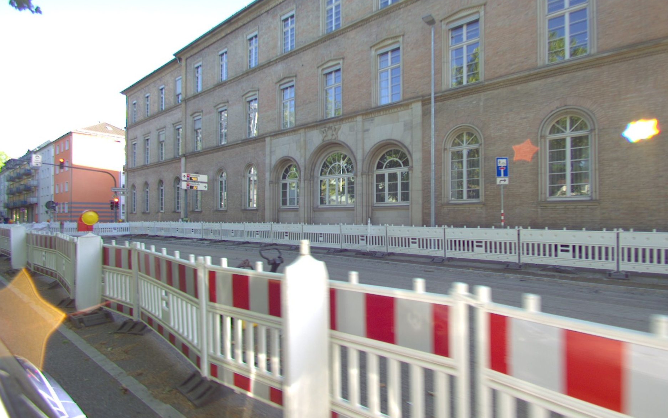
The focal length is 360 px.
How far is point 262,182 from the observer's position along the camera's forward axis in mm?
20773

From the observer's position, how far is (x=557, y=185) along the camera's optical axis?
11.4 meters

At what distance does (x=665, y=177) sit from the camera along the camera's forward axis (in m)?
9.60

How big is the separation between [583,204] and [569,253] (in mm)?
2428

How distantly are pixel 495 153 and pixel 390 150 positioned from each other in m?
4.53

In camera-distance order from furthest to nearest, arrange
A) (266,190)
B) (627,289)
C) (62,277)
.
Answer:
(266,190)
(627,289)
(62,277)

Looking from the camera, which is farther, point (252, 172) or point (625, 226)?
point (252, 172)

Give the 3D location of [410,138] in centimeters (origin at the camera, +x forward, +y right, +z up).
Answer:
(1453, 312, 278)

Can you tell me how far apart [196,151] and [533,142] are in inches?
886

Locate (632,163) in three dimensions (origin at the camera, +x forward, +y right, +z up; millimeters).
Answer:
(10021, 8326, 1219)

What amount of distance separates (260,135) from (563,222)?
624 inches

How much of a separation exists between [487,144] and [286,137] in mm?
10638

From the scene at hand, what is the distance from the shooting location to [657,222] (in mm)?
9688

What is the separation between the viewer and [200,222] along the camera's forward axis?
82.8 ft

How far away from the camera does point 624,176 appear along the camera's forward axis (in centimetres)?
1014

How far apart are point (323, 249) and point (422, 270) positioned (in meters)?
5.62

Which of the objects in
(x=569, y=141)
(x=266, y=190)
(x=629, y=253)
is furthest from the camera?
(x=266, y=190)

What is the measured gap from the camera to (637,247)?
8.36m

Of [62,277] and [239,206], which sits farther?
[239,206]

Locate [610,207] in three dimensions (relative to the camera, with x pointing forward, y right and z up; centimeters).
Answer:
(1031, 794, 5)

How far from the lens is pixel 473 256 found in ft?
35.4

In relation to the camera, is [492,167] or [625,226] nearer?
[625,226]

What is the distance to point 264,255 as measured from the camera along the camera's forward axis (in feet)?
49.4
